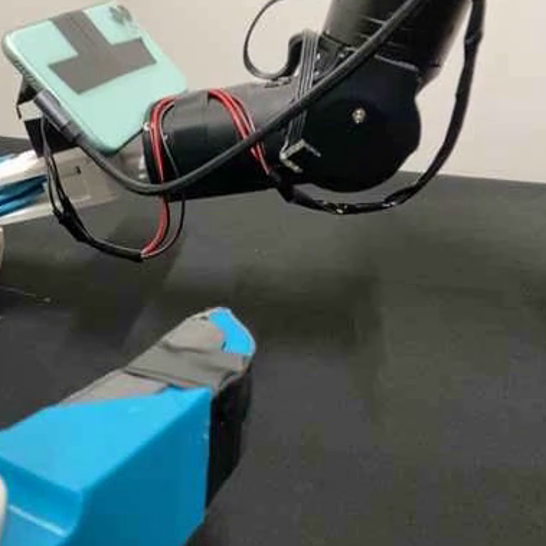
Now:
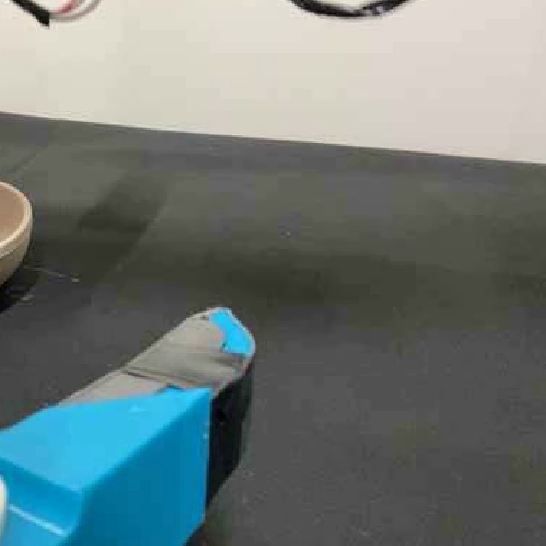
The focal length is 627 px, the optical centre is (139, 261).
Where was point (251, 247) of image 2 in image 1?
[219, 265]
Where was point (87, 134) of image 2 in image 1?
hidden
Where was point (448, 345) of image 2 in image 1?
[406, 358]
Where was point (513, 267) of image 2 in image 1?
[468, 282]
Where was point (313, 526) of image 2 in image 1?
[275, 535]
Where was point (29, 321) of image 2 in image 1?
[1, 342]
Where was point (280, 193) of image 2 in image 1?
[247, 213]
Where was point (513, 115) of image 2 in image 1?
[469, 137]
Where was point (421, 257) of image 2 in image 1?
[381, 274]
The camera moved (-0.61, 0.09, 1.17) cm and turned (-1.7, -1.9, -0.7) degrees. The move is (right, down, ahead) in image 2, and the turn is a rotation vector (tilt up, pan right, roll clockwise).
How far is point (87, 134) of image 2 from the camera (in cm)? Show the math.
Same point in image 1: hidden, so can't triangulate
Depth by eye ~ 71.8 cm
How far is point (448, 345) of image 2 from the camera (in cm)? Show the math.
Same point in image 1: (406, 358)
Lens distortion: small
Corrected for the turn = (406, 358) rotated by (1.7, 1.9, 0.7) degrees = (429, 344)
Shift in x = 429 - 448 = -19 px
Pixels from centre = 429 - 139 = 290 px
Depth = (focal length * move right - pixels from centre * move ahead) / shift = (627 * (-0.61) - 290 * 1.17) / (-19) = (-382.47 - 339.3) / (-19) = -721.77 / (-19) = 38.0 cm
